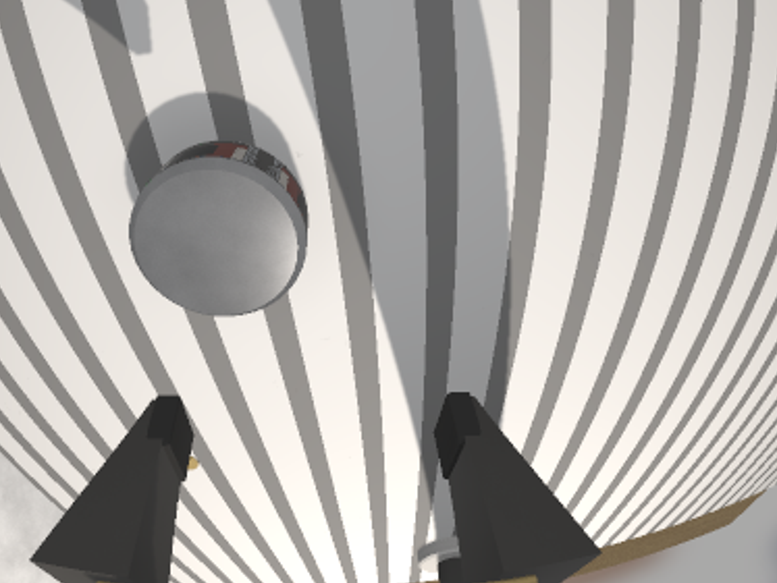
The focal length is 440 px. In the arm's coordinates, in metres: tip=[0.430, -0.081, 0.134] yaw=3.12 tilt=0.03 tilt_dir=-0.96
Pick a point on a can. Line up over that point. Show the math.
Can: pixel (221, 229)
Spot straight below the gripper: (316, 220)
Gap right in the image ≈ -0.041 m
Gap up in the image ≈ 0.013 m, after correcting for the viewing angle (in raw pixels, the point is below the landing spot)
Image right, in the arm's axes = (cos(yaw), sin(yaw)) = (cos(3.12), sin(3.12)) = (-1.000, 0.022)
Image up, in the arm's axes = (-sin(yaw), cos(yaw)) = (-0.022, -1.000)
Move = gap right × image right + gap up × image up = -0.041 × (-1.000, 0.022) + 0.013 × (-0.022, -1.000) = (0.041, -0.014) m
Goal = tip + move = (0.430, -0.081) + (0.041, -0.014) = (0.471, -0.095) m
Length of the move = √(0.041² + (-0.014)²) = 0.043 m
Already lined up (within 0.02 m)? 0.043 ≥ 0.02, so no
